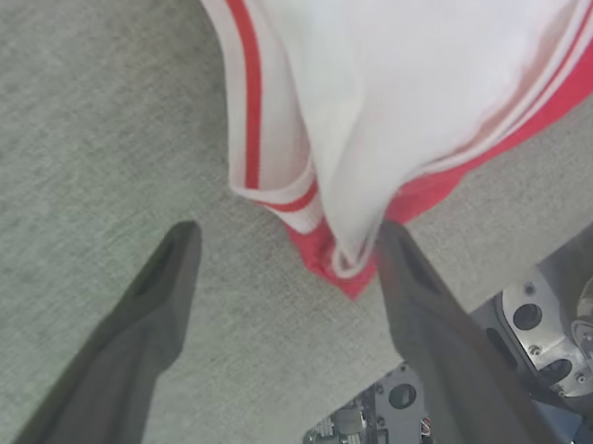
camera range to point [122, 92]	10.7 centimetres
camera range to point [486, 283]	16.1 centimetres
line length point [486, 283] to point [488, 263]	0.9 centimetres
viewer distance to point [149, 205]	11.9 centimetres
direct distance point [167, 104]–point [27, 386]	9.3 centimetres
